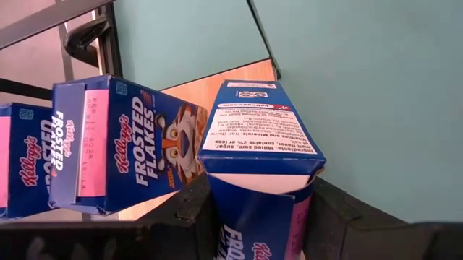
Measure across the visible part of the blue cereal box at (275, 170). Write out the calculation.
True size ~ 3.5 cm
Edge pixels: (205, 170), (320, 170)
Size in the image = 320 - 205 = 115 px
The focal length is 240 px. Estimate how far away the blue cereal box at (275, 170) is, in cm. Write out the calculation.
Distance from the camera = focal length * true size / size in the image = 240 * 3.5 / 115 = 7.3 cm
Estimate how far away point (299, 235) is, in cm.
7.8
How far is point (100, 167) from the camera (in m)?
0.12
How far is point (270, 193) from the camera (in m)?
0.07
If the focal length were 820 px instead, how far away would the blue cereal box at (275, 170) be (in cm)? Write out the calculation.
Distance from the camera = focal length * true size / size in the image = 820 * 3.5 / 115 = 25.0 cm
